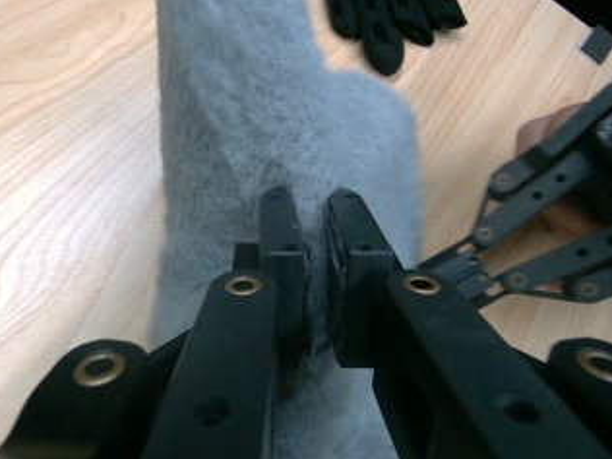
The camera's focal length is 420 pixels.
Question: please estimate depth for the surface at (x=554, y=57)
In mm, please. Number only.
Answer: 335

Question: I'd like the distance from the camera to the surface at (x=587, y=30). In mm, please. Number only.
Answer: 367

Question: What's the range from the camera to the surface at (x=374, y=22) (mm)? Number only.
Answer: 263

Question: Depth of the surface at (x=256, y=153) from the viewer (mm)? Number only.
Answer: 120

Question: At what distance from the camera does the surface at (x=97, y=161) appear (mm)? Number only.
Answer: 185

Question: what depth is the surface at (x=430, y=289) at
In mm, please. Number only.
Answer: 76

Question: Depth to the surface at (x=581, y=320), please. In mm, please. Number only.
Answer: 237

